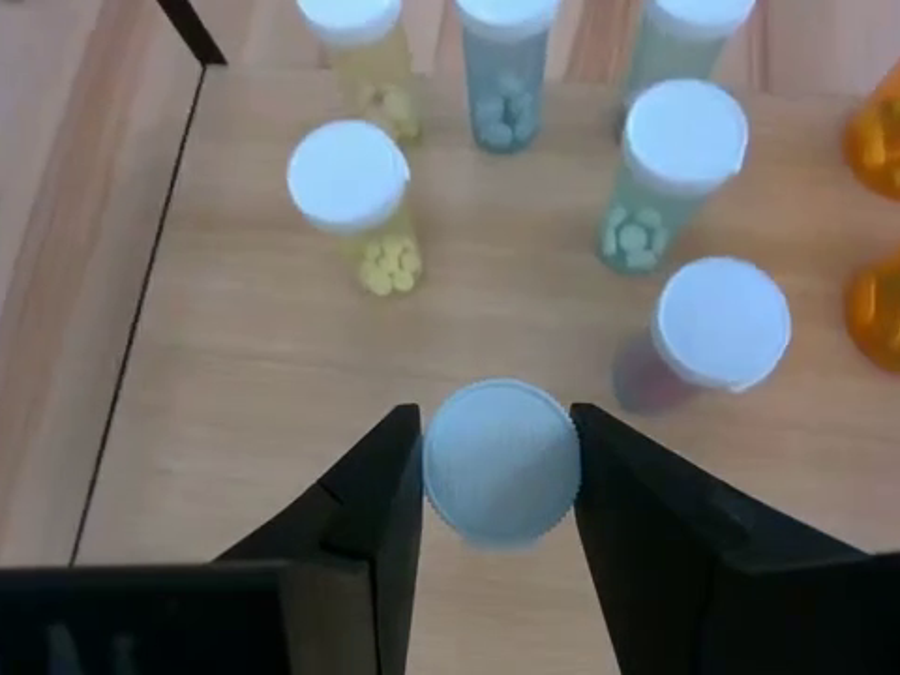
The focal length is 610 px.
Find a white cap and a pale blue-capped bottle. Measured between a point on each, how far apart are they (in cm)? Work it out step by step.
White cap: pixel (720, 315), depth: about 12.2 cm
Pale blue-capped bottle: pixel (687, 120), depth: about 13.4 cm
Offset in the image plane: about 4.3 cm
Depth offset = 13.4 - 12.2 = 1.2 cm
Total distance = sqrt(offset in the image plane^2 + depth offset^2) = sqrt(4.3^2 + 1.2^2) = 4.5 cm
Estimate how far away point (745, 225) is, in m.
0.191
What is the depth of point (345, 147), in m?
0.140
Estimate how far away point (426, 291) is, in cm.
19.4
